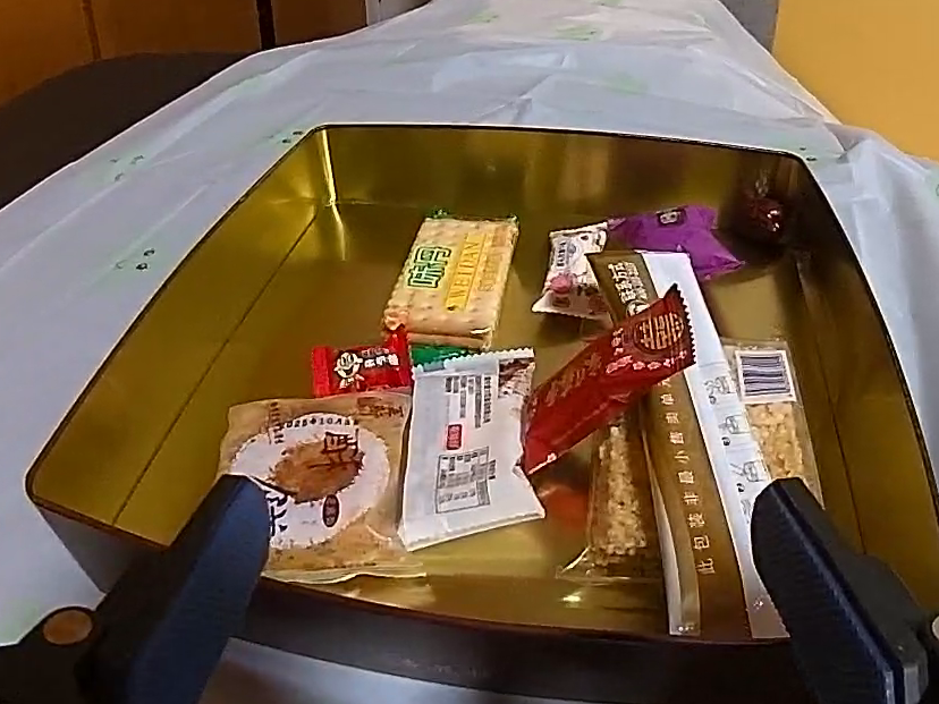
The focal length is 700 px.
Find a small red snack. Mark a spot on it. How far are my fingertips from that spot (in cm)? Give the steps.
Where the fingertips would meet: pixel (504, 471), depth ≈ 13.1 cm
Small red snack: pixel (611, 370), depth ≈ 21.9 cm
Ahead = object depth − fingertip depth = 21.9 − 13.1 = 8.8 cm
Right of the fingertips ≈ 3.4 cm
Down from the fingertips ≈ -0.9 cm
Total distance = √(ahead² + right² + down²) = √(8.8² + 3.4² + (-0.9)²) = 9.5 cm
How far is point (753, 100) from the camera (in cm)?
55.8
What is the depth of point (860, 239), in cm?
37.1
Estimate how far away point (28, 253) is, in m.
0.38
